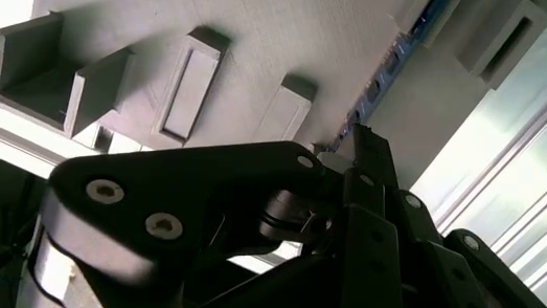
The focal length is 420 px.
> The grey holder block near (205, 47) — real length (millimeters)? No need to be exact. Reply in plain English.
Physically, the grey holder block near (205, 47) is about 58 mm in length.
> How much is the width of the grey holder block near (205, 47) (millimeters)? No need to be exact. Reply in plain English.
The span of the grey holder block near (205, 47) from edge to edge is 17 mm.
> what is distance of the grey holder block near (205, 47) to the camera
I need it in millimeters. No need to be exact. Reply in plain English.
Looking through the camera, the grey holder block near (205, 47) is about 186 mm away.
